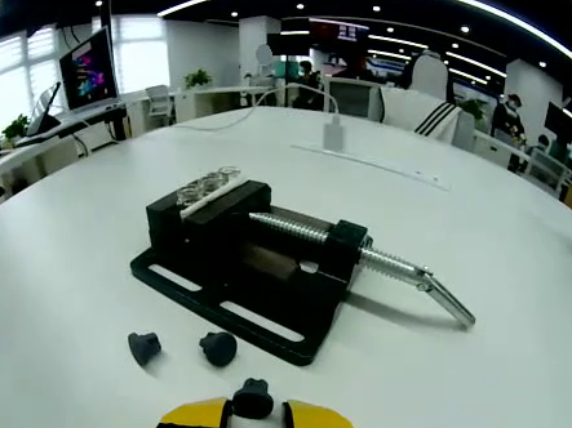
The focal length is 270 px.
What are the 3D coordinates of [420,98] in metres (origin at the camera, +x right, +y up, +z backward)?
(0.554, 0.499, -0.967)

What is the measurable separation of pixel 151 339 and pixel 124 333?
30 mm

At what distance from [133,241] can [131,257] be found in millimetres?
25

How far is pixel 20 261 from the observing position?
0.600 ft

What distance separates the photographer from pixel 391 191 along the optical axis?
350 mm

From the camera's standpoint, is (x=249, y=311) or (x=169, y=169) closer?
(x=249, y=311)

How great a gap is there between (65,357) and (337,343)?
0.167 meters

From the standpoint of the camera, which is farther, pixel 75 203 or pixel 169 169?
pixel 169 169

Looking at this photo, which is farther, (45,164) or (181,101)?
(181,101)

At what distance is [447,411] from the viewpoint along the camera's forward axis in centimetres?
9.9

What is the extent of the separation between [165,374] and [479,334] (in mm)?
206

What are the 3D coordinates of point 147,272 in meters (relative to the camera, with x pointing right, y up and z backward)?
(-0.098, -0.039, -0.173)

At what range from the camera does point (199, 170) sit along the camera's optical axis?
379 mm

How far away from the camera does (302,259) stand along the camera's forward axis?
6.81 inches

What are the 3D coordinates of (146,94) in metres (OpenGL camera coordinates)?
(-2.214, 2.138, -3.885)

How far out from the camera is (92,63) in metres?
0.570

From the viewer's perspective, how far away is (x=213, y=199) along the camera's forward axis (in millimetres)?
190

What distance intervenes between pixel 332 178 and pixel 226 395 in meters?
0.309

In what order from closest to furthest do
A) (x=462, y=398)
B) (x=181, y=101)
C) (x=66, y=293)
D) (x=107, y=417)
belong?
(x=107, y=417) → (x=462, y=398) → (x=66, y=293) → (x=181, y=101)

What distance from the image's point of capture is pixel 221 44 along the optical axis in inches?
181.80

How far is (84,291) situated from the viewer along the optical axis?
15.8 cm

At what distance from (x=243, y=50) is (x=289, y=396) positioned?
17.871 feet

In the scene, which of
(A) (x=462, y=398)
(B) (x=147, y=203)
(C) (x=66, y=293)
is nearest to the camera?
(A) (x=462, y=398)
